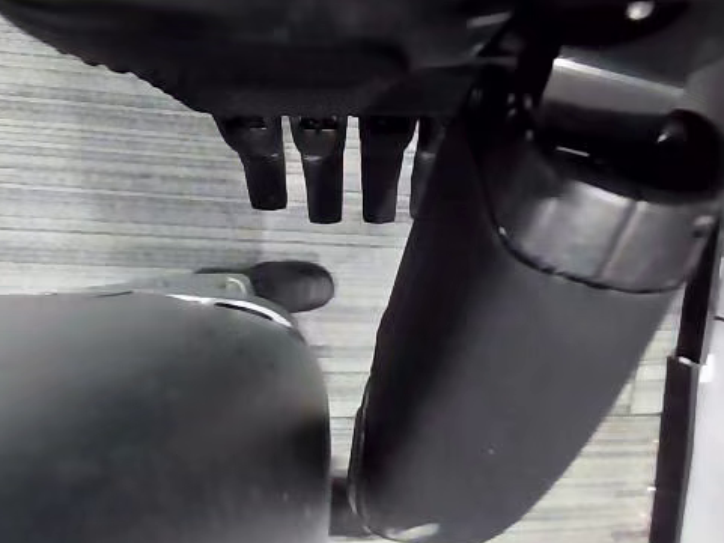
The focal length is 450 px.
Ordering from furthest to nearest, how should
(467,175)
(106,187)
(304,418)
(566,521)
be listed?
(566,521) → (106,187) → (304,418) → (467,175)

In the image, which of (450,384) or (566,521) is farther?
(566,521)

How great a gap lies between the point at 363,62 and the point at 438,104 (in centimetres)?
1.8

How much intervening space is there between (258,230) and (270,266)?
0.050 m

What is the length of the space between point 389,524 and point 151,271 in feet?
1.913

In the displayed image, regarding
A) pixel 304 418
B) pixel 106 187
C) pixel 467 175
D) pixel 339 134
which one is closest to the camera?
pixel 467 175

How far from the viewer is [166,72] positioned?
0.220ft

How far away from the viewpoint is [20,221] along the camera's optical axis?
1.916ft

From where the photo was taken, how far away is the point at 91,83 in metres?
0.557

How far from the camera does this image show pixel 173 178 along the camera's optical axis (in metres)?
0.583

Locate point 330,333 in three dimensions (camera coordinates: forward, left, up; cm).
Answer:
(63.6, 4.5, -8.6)

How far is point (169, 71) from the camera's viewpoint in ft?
0.218

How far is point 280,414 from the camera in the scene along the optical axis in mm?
79

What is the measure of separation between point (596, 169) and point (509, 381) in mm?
34

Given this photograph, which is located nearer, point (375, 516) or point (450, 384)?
point (450, 384)

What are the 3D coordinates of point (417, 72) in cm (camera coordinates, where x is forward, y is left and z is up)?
(6.1, -0.8, 2.7)

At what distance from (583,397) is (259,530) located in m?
0.052

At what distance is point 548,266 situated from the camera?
59mm

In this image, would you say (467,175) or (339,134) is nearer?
(467,175)

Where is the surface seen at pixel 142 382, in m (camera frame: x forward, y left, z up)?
(0.074, 0.035, -0.017)

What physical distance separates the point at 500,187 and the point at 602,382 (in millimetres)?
38

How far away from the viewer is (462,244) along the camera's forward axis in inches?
2.51

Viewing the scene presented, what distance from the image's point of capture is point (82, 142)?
57.0 centimetres
